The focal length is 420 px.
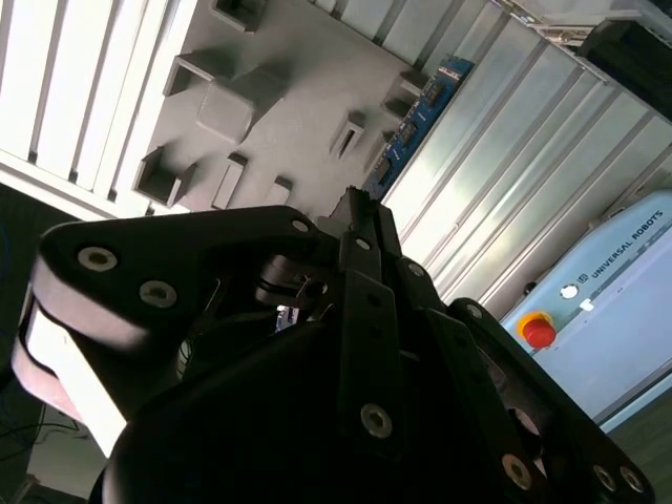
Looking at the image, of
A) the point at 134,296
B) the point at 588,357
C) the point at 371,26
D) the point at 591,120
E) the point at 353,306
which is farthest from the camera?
the point at 588,357

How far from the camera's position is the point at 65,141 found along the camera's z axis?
390 mm

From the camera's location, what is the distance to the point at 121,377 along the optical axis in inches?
2.74

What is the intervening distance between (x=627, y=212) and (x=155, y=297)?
41.4 cm

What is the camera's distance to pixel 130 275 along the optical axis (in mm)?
75

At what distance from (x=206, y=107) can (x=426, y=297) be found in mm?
173

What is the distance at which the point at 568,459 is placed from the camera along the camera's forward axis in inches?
3.42

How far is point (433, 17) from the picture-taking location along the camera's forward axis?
32.8cm

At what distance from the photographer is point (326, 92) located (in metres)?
0.354

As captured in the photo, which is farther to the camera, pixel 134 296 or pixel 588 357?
pixel 588 357

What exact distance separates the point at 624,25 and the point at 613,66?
23mm

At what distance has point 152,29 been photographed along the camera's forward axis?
340 mm

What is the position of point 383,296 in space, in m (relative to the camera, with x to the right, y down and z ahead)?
(0.012, 0.012, 0.101)

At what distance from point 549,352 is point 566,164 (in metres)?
0.200

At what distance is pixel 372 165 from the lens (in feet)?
1.182

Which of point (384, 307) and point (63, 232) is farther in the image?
point (384, 307)

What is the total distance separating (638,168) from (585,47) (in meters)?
0.219

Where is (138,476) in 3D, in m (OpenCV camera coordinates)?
(-0.025, 0.028, 0.051)

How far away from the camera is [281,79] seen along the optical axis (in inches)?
13.77

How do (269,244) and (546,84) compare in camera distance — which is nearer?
(269,244)

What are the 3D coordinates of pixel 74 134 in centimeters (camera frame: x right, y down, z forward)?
(-24.5, -10.7, 38.7)

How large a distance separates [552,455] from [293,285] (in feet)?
0.241

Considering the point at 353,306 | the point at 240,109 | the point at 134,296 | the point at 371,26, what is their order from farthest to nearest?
the point at 371,26, the point at 240,109, the point at 353,306, the point at 134,296
